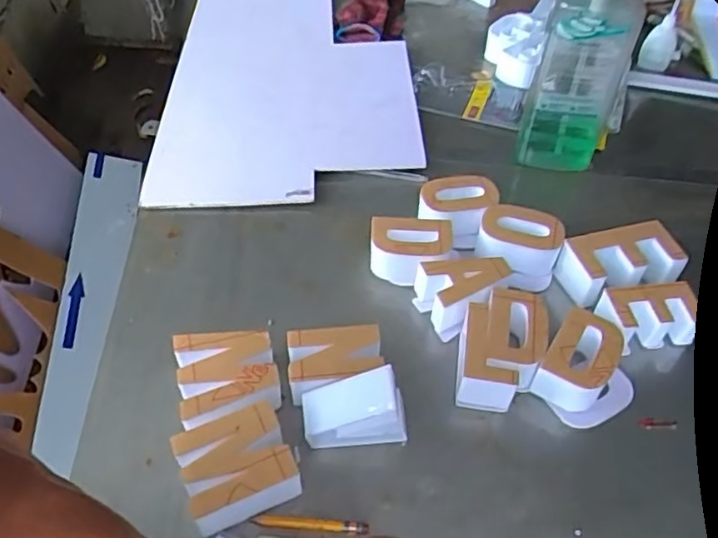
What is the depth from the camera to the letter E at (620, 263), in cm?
64.6
